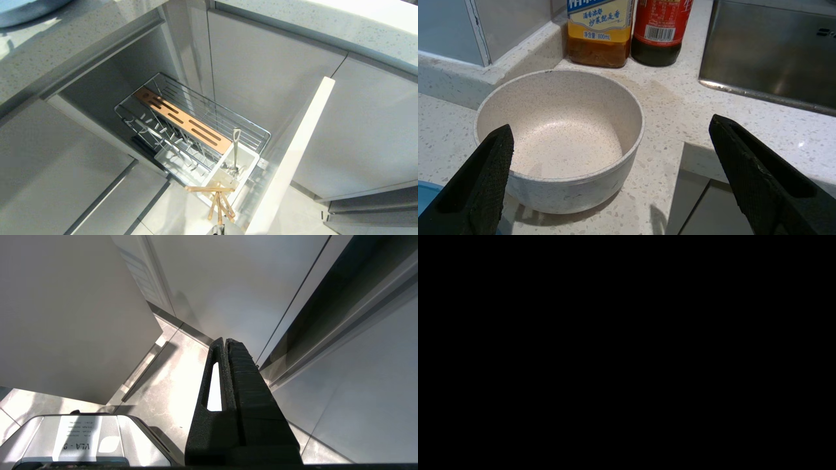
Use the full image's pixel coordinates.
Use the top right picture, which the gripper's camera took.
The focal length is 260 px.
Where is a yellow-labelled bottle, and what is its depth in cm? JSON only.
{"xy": [598, 31], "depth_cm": 30.3}
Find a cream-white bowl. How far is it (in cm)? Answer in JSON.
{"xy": [562, 127], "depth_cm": 25.6}
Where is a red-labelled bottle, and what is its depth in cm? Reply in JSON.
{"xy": [660, 31], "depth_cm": 30.1}
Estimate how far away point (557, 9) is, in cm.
34.0
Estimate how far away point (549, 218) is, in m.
0.194
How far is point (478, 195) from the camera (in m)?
0.087
